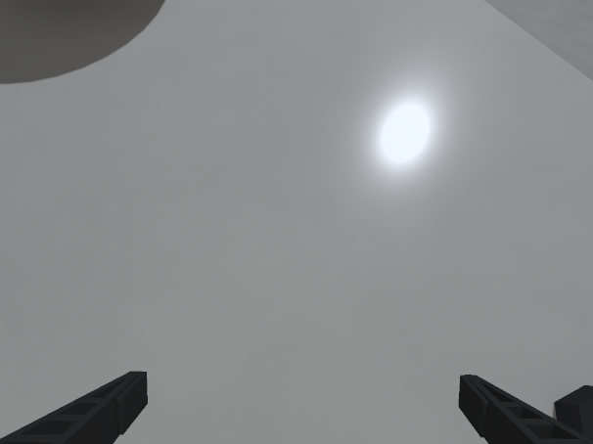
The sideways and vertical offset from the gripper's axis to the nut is ten centimetres right and two centimetres down.
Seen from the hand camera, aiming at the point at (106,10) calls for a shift up.
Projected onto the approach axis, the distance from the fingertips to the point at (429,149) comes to eight centimetres.
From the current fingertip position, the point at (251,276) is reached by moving two centimetres left, two centimetres up and five centimetres forward.
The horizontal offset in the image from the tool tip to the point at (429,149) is six centimetres right.
